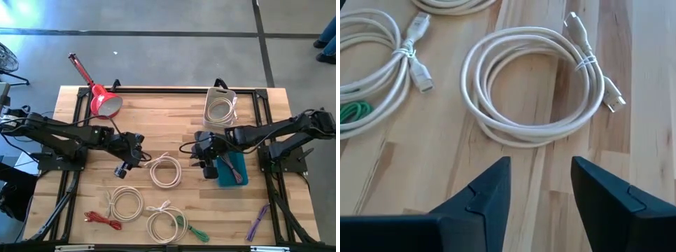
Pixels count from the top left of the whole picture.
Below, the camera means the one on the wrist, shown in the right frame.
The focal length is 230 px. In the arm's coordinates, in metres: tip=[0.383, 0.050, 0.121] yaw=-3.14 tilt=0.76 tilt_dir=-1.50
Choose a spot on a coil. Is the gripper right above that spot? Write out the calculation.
Coil: pixel (532, 83)
Where the gripper would land: (542, 194)
Error right in the image ≈ -0.009 m
Error up in the image ≈ 0.127 m
Image right, in the arm's axes = (cos(yaw), sin(yaw)) = (cos(-3.14), sin(-3.14)) = (-1.000, -0.002)
Image up, in the arm's axes = (-sin(yaw), cos(yaw)) = (0.002, -1.000)
Move = error right · image right + error up · image up = -0.009 · (-1.000, -0.002) + 0.127 · (0.002, -1.000) = (0.009, -0.127) m
Goal = tip + move = (0.383, 0.050) + (0.009, -0.127) = (0.392, -0.077) m
Length of the move = √(0.009² + (-0.127)²) = 0.127 m
Lined up (within 0.02 m)? 0.127 ≥ 0.02, so no
